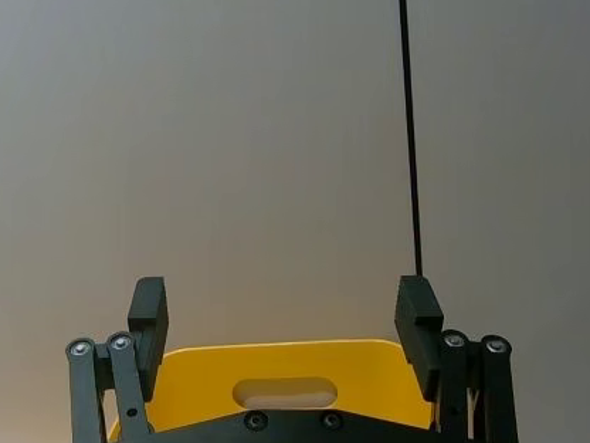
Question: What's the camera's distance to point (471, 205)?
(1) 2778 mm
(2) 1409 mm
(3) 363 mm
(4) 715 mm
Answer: 3

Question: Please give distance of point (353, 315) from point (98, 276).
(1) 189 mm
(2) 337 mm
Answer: 1

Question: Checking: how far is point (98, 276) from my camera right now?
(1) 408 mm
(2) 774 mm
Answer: 1

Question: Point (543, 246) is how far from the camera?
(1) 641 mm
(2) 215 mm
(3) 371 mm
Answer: 3

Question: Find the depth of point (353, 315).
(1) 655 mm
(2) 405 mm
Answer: 2

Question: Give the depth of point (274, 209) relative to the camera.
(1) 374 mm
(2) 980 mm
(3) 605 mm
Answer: 1

